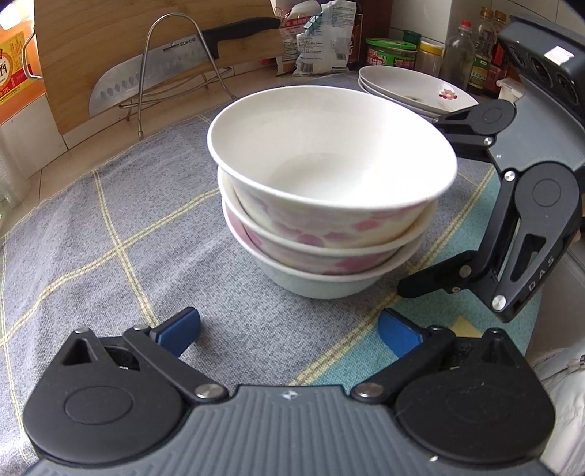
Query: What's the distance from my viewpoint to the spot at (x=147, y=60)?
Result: Approximately 242 millimeters.
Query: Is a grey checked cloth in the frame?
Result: yep
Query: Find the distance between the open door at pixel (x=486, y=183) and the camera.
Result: There isn't an open door in this view.
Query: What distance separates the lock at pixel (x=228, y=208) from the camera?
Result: I can't spot any lock.
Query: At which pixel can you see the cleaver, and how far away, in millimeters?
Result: (x=153, y=68), 253 millimeters
